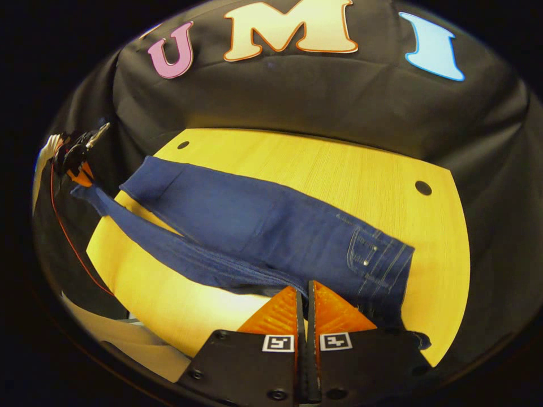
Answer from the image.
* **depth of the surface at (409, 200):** 34 centimetres
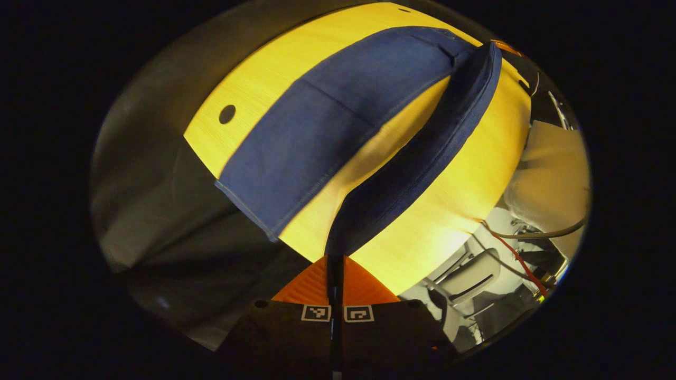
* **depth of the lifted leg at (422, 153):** 25 centimetres
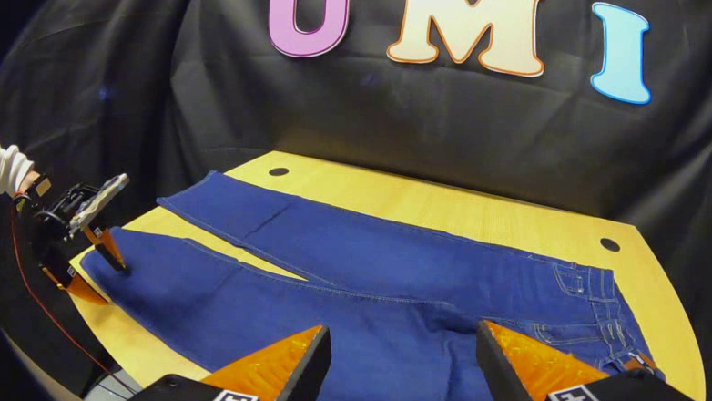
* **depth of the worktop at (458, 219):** 55 centimetres
